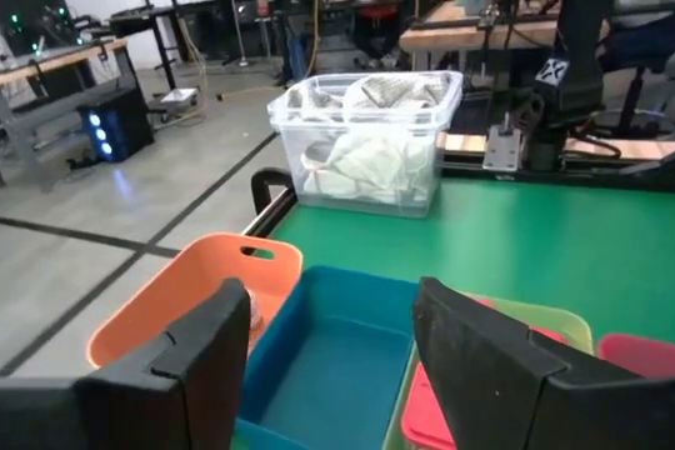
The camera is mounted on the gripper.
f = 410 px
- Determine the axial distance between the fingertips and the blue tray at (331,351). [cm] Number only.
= 26.7
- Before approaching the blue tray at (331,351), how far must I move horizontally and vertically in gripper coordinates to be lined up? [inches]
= 1.2 right; 8.5 down
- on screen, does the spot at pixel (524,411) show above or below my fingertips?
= below
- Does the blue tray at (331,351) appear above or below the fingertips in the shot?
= below
